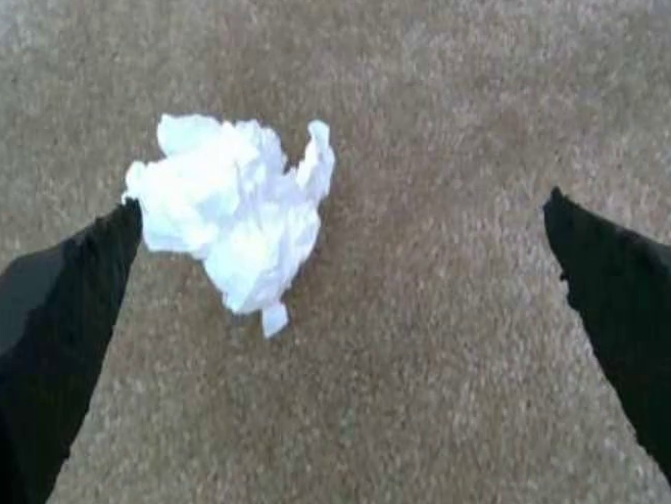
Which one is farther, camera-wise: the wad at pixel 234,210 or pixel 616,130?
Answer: pixel 616,130
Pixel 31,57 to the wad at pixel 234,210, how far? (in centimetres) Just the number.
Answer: 15.2
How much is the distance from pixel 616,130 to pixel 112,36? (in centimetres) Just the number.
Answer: 23.6
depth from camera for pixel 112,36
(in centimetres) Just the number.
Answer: 23.5
